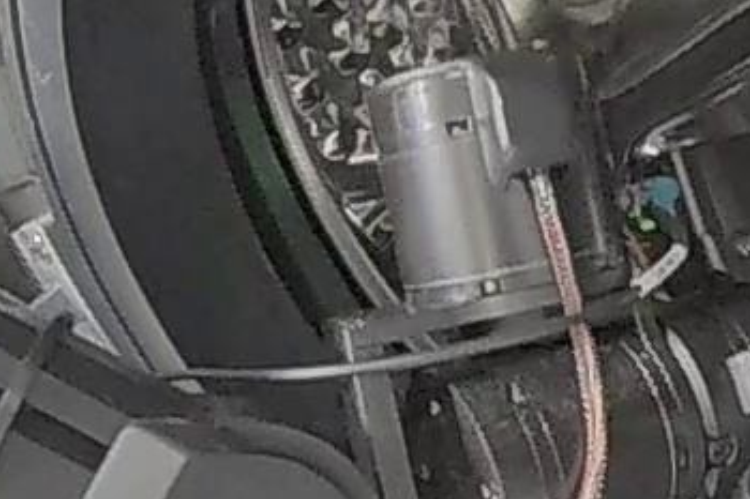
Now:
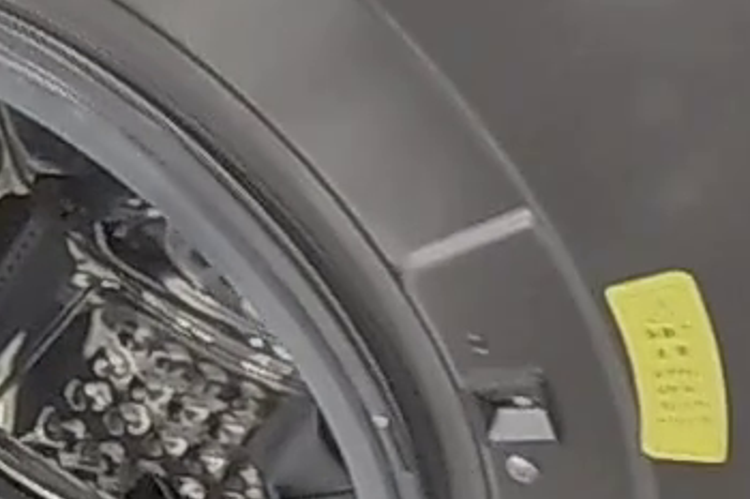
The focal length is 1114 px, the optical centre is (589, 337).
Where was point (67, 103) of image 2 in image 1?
out of view
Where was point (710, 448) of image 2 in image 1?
out of view
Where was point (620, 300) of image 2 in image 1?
out of view
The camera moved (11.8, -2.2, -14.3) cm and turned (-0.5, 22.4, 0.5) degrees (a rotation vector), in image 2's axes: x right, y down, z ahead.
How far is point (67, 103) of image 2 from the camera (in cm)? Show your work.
In image 1: out of view, so can't triangulate
Depth by eye ≈ 24.7 cm
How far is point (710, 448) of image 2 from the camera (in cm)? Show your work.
In image 1: out of view, so can't triangulate
Depth by eye ≈ 26.6 cm
